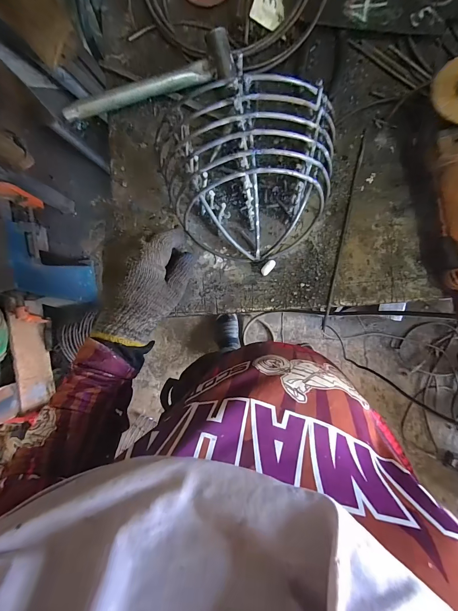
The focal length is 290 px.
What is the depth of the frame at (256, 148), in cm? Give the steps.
Edges: (240, 58), (240, 259)
True span across the view ≈ 25.3 cm
Span in the image = 259 - 58 = 201 px
Depth = focal length × true span / span in the image = 290 × 25.3 / 201 = 36.5 cm
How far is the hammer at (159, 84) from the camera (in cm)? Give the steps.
Edges: (62, 110), (234, 63)
True span across the view ≈ 25.2 cm
Span in the image = √((234 - 62)² + (110 - 63)²) = 178 px
Depth = focal length × true span / span in the image = 290 × 25.2 / 178 = 41.1 cm
